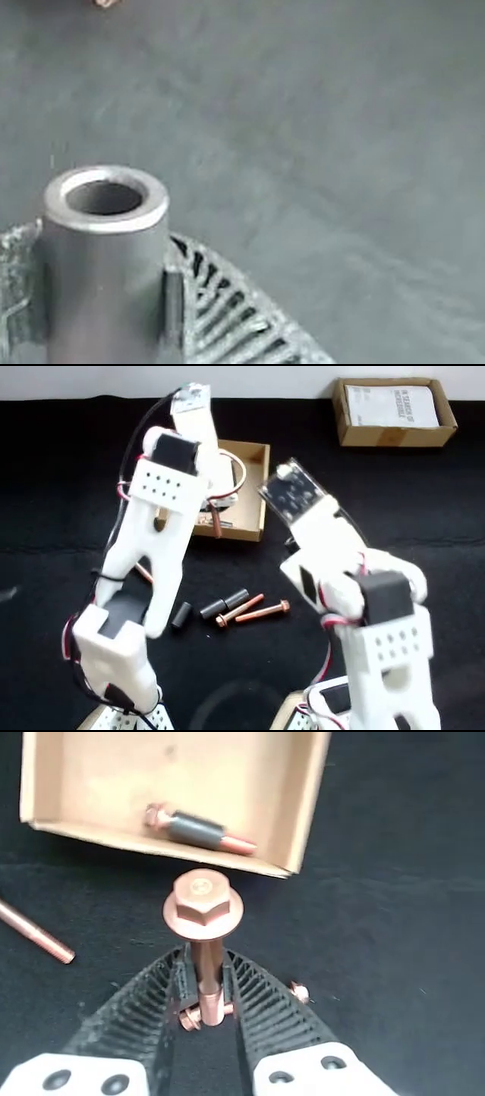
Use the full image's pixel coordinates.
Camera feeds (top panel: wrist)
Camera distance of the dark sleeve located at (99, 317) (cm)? 11.9cm
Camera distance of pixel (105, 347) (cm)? 12.2cm
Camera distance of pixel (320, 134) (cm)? 33.2cm
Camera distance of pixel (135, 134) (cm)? 29.9cm
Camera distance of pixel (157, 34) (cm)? 30.6cm
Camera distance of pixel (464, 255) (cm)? 35.5cm
